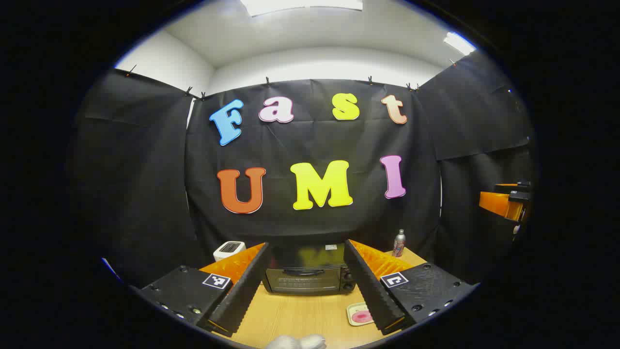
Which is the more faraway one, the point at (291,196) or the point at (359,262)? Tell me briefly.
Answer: That's the point at (291,196).
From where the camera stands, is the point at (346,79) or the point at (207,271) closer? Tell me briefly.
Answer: The point at (207,271).
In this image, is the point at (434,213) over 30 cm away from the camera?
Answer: Yes
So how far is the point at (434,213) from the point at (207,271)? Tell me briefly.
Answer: My estimate is 111.6 cm.
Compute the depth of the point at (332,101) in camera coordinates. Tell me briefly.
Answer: The depth is 87.3 cm.
